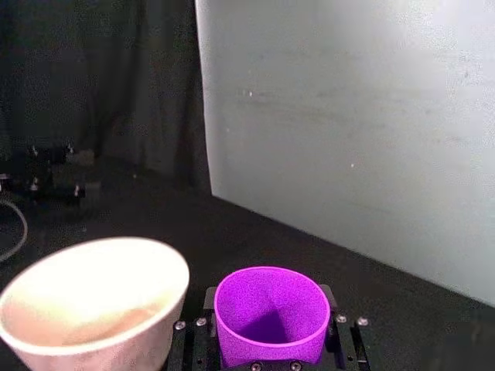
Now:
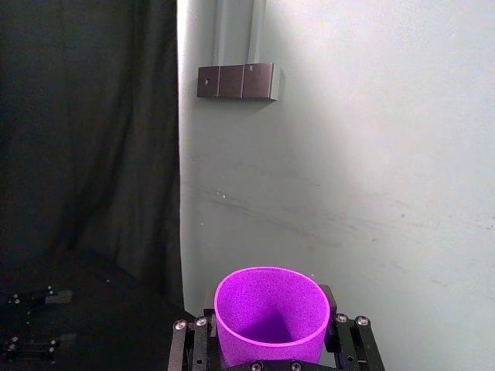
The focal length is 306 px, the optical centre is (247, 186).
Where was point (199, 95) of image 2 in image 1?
out of view
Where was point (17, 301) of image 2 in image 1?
[35, 152]
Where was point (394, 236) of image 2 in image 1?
[453, 103]
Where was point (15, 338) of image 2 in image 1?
[35, 180]
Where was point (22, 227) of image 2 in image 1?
[43, 130]
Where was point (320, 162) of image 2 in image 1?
[362, 29]
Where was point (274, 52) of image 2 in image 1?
out of view
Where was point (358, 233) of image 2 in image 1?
[408, 107]
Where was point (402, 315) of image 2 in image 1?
[458, 195]
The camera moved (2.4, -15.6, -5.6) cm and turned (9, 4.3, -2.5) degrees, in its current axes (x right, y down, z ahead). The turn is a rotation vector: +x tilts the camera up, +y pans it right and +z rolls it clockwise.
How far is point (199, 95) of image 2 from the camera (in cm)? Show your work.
Same point in image 1: out of view, so can't triangulate
Depth ≈ 92.5 cm
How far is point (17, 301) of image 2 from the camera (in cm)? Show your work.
Same point in image 1: (35, 152)
Lens distortion: small
With the camera's turn undone = (35, 152) rotated by (-9, -4.3, 2.5) degrees = (2, 189)
Shift in y = 189 − 301 = -112 px
Pixels from centre = 189 − 186 = 3 px
Depth = (focal length × move down − pixels from centre × move ahead) ÷ shift = (306 × (-15.6) − 3 × (-5.6)) ÷ (-112) = (-4773.6 − (-16.8)) ÷ (-112) = -4756.8 ÷ (-112) = 42.5 cm
